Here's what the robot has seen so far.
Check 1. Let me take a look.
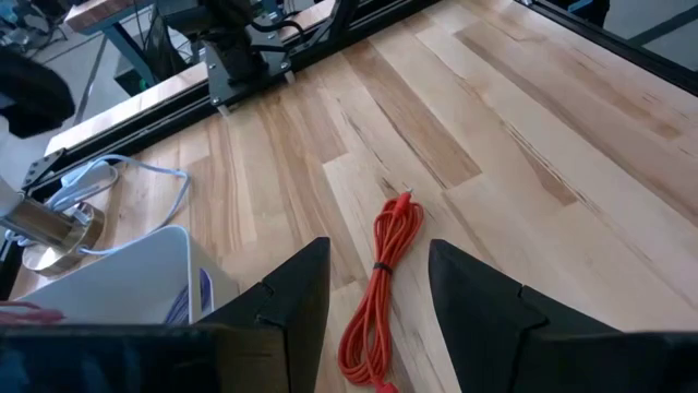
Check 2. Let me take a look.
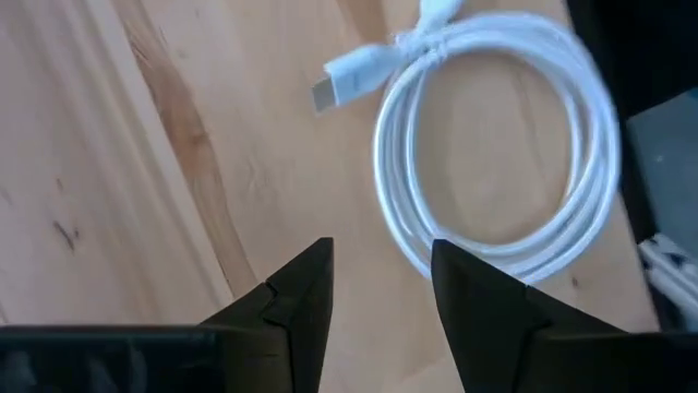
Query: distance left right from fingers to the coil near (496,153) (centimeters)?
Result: About 7.2 centimeters to the right, I think.
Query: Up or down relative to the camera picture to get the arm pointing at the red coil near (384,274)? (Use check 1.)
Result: Camera frame says down.
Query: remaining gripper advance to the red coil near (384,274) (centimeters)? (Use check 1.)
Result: 14.3 centimeters along the approach axis.
